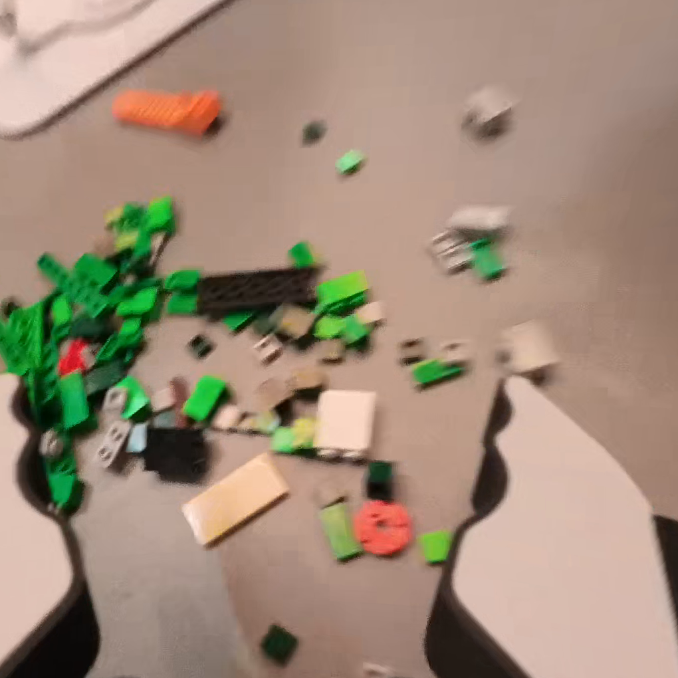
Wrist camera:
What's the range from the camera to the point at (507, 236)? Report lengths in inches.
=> 8.2 in
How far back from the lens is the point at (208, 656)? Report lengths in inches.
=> 5.6 in
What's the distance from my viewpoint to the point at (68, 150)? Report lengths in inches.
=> 11.5 in
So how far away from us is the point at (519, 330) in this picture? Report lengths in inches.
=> 7.0 in
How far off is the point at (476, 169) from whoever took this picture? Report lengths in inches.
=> 9.0 in
